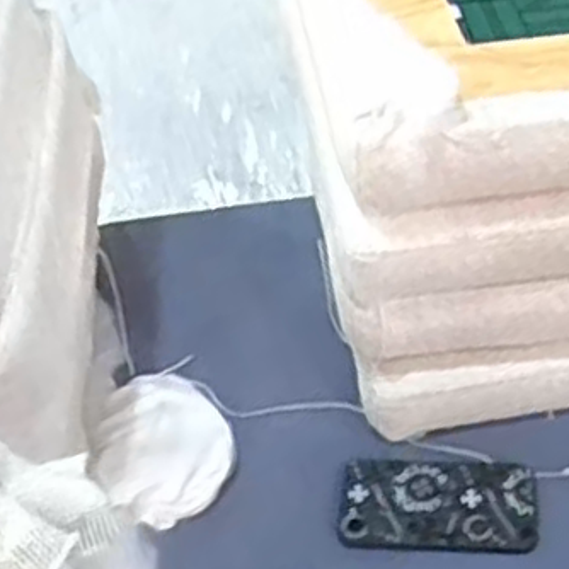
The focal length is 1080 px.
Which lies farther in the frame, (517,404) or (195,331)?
(195,331)

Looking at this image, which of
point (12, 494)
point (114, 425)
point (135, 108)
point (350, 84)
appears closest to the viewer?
point (12, 494)

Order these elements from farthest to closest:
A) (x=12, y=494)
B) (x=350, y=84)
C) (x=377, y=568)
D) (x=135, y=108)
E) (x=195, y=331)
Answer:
(x=135, y=108), (x=195, y=331), (x=377, y=568), (x=350, y=84), (x=12, y=494)

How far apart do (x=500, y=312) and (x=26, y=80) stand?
1.439 feet

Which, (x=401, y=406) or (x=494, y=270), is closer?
(x=494, y=270)

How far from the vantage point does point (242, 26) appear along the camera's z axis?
1735 mm

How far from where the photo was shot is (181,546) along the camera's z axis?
36.56 inches

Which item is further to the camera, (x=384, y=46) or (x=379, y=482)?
(x=379, y=482)

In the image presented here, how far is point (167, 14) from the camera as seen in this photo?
70.73 inches

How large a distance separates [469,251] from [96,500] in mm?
408

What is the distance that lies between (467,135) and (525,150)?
5.0cm

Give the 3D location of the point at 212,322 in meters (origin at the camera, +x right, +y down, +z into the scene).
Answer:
(-0.071, 0.038, 1.087)

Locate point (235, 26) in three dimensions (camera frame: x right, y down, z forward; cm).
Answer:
(-7.7, -41.5, 173.9)

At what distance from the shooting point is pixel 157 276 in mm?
1125

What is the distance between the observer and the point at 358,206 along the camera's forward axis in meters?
0.814

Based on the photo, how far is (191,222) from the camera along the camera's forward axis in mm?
1197

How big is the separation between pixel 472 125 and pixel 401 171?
60mm

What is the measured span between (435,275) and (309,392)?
0.222m

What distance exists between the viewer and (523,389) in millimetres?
941

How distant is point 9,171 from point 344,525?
0.392 m

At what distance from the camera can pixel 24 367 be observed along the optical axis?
31.34 inches

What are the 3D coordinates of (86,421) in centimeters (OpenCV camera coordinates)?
(-17.1, 11.9, 97.0)

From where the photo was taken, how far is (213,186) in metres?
1.452
